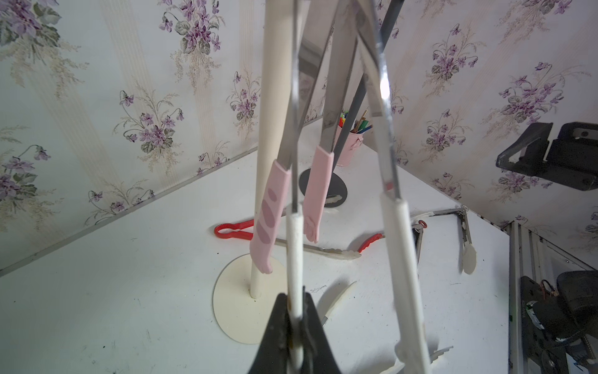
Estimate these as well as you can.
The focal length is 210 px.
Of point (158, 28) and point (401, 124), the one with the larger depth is point (401, 124).
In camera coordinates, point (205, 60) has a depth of 42 cm.
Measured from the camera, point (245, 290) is 37 cm away.
